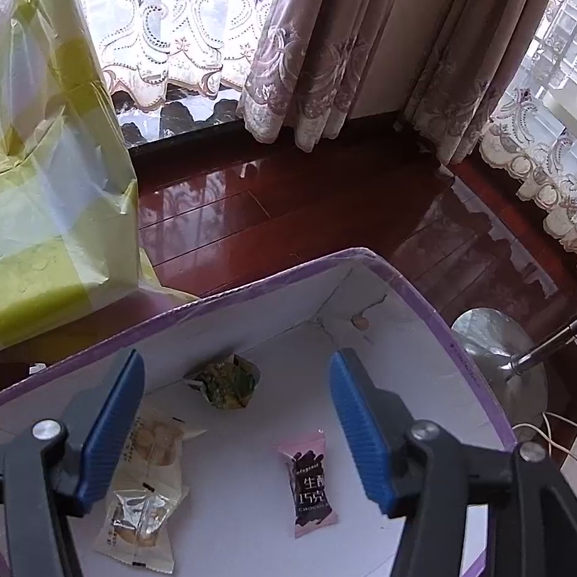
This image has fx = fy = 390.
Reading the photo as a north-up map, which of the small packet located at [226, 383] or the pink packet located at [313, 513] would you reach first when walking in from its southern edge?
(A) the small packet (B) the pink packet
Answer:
B
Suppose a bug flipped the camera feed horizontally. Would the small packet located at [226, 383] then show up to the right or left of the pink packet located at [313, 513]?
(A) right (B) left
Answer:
A
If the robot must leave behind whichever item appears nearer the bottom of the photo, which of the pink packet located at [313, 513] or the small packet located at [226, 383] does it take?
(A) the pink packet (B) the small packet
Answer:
B
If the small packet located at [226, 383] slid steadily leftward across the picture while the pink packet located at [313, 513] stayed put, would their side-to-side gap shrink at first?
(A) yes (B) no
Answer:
B
